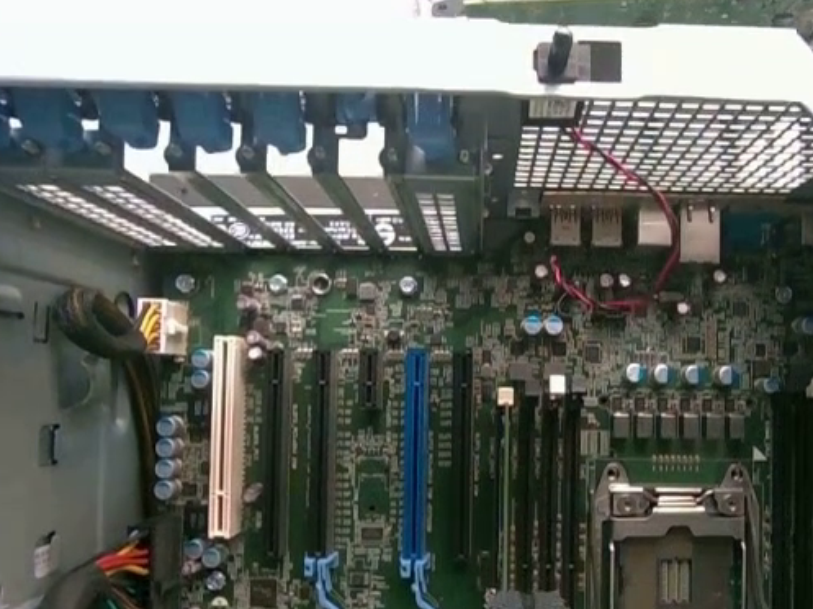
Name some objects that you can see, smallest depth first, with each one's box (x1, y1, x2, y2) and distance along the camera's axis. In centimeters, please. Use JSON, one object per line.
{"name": "multicolored cable bundle", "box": [137, 303, 162, 352], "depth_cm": 26.1}
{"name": "white PCI slot", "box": [208, 336, 247, 539], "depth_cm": 27.6}
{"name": "black PCIe slot", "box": [306, 350, 335, 555], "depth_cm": 28.1}
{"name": "black RAM slot", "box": [358, 350, 381, 409], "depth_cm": 28.2}
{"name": "black PCIe slot", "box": [260, 349, 290, 558], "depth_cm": 28.2}
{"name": "black RAM slot", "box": [448, 350, 474, 565], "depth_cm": 28.4}
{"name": "black PCIe slot", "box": [537, 398, 559, 591], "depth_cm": 28.7}
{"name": "black PCIe slot", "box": [514, 396, 538, 591], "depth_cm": 28.8}
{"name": "red wire", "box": [550, 128, 680, 311], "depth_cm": 29.3}

